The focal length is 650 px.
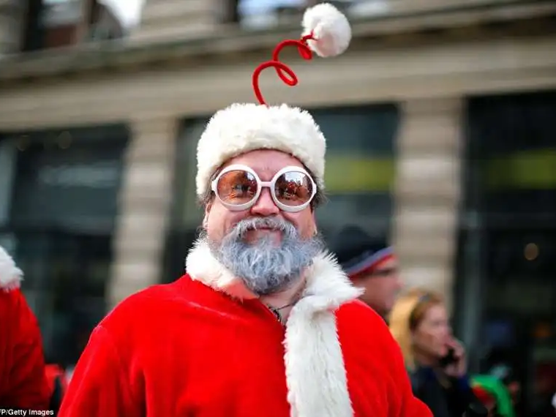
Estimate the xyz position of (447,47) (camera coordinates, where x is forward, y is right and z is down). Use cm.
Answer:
(721, 188, -178)

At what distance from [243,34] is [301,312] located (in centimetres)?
669

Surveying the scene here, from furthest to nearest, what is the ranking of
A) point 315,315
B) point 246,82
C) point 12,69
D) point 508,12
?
point 12,69
point 246,82
point 508,12
point 315,315

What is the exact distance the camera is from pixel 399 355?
7.11ft

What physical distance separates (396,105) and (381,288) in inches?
175

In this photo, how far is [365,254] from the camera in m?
3.63

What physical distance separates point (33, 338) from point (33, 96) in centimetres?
779

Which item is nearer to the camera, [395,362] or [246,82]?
[395,362]

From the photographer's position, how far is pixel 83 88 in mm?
9286

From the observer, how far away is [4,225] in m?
9.78

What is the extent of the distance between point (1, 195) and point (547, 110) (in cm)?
779

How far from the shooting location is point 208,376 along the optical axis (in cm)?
181

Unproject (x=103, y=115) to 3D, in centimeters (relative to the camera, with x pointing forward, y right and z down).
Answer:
(908, -244, -131)

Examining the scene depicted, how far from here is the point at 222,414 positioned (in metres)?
1.77

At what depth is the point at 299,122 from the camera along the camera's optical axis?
2.34 metres

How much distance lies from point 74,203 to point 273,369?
805 cm

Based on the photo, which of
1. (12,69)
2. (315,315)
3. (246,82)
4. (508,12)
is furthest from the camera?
(12,69)

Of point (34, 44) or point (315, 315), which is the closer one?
point (315, 315)

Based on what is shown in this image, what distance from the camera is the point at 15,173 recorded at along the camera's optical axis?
9.97 m

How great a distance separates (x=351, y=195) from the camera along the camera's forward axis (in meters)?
7.67

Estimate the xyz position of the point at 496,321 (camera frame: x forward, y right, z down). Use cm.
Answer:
(680, 228, 118)

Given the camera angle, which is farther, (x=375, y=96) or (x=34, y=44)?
(x=34, y=44)

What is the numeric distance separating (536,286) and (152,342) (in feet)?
18.7
